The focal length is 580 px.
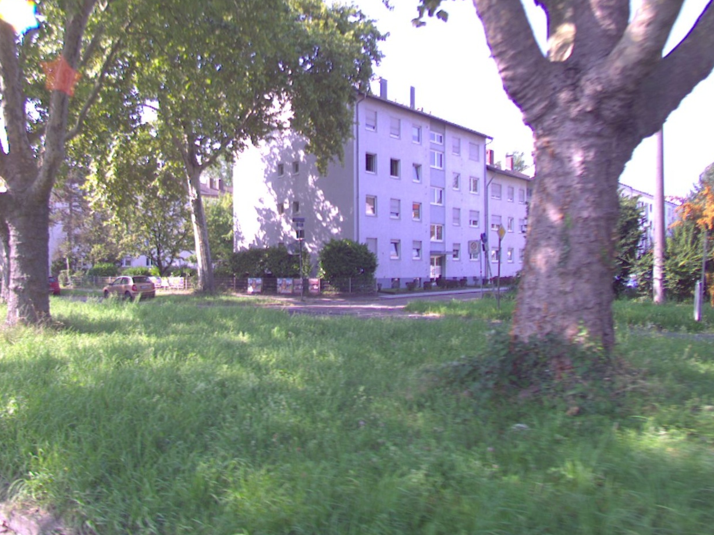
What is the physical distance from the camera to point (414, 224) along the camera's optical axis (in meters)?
42.7

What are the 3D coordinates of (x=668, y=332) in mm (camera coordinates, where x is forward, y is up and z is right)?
(16236, -1667, 8175)

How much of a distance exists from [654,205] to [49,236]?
70.7 ft

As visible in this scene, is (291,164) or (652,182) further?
(291,164)

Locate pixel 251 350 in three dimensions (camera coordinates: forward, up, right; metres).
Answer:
(8.53, -1.21, -1.57)

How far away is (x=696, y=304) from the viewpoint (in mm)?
23303

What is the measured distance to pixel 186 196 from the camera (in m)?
38.7

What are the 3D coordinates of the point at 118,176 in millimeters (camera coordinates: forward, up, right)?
(34807, 5505, -14815)

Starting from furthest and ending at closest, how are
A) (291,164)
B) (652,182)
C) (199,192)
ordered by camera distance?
(291,164), (199,192), (652,182)

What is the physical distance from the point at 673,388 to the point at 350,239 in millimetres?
32891

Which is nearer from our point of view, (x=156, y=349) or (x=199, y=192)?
(x=156, y=349)

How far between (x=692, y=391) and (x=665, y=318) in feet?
43.9

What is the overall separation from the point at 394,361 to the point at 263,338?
299 cm

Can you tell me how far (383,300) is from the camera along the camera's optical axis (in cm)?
3426

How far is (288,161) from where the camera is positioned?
40.8 meters

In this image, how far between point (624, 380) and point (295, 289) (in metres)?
29.5

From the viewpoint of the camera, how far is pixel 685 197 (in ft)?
77.6

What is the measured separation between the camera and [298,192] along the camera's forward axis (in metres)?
40.2

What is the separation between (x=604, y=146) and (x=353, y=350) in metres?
4.53

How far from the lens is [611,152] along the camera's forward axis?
15.8 feet

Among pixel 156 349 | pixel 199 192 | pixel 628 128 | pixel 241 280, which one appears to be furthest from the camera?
pixel 241 280

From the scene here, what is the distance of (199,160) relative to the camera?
1427 inches
